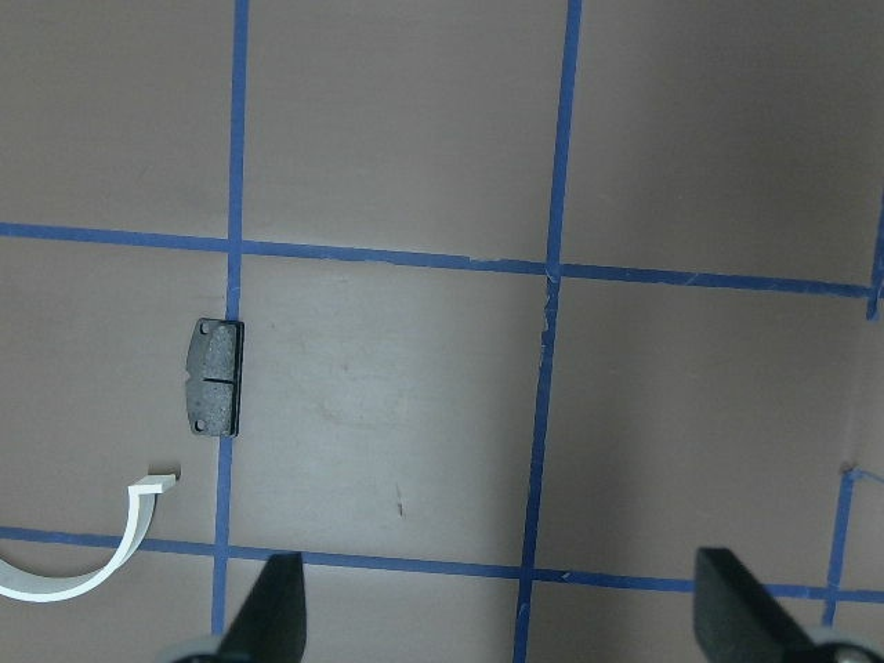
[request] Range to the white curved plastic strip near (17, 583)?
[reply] About 0.499 meters.
